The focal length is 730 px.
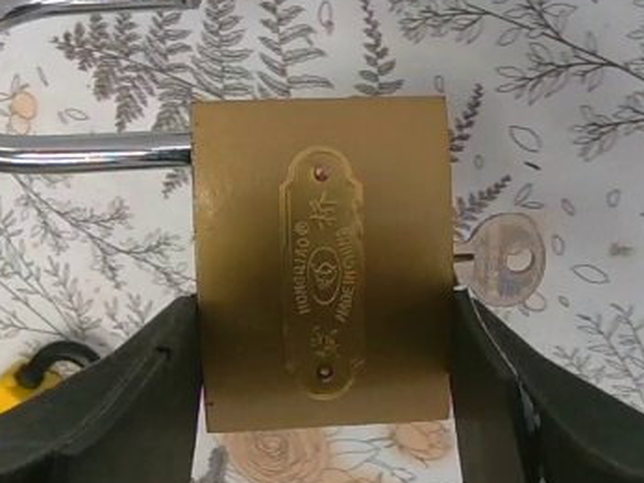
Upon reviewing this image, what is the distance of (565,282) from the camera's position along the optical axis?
21.8 centimetres

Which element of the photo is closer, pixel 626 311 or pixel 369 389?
pixel 369 389

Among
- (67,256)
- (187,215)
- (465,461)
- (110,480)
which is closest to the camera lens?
(110,480)

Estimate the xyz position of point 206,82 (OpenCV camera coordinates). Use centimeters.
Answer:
(-3.7, -5.2, 23.5)

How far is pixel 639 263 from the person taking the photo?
8.25 inches

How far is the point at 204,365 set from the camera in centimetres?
14.2

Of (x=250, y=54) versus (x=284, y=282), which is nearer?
(x=284, y=282)

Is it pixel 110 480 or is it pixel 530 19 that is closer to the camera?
pixel 110 480

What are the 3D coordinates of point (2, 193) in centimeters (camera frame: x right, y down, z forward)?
(-12.1, -1.8, 27.6)

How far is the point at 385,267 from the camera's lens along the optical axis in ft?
0.468

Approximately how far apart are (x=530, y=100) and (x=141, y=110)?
0.127 m

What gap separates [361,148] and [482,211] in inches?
3.50

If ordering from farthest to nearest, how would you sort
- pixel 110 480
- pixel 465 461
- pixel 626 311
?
pixel 626 311 > pixel 465 461 > pixel 110 480

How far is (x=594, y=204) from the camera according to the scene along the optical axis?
208 mm

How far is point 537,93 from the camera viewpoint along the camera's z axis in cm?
20.4

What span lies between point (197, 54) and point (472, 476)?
0.160 meters

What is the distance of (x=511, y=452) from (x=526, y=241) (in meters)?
0.129

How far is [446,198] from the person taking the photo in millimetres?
143

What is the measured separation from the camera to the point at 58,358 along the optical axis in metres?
0.275

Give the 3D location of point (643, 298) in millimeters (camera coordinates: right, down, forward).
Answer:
(95, 17, 212)

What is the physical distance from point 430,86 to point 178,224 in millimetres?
101

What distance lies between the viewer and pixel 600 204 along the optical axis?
208 mm

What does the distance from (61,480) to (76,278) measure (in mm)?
217
